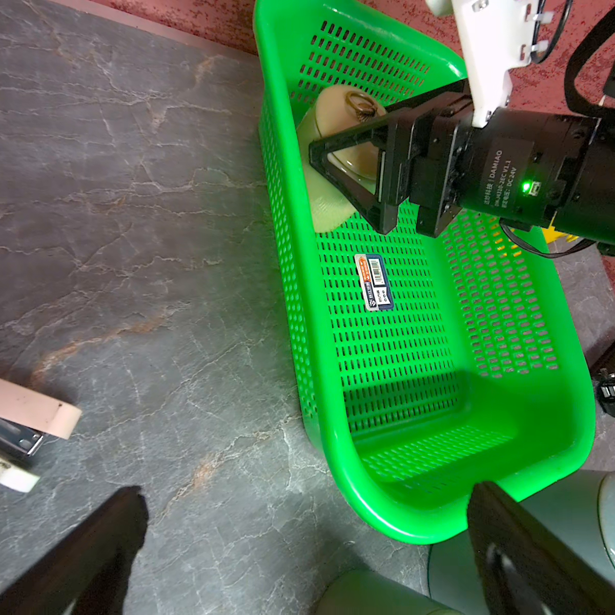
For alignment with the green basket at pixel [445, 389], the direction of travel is right.
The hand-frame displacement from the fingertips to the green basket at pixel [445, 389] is 13.9 cm to the right, 13.9 cm down and 21.0 cm forward.
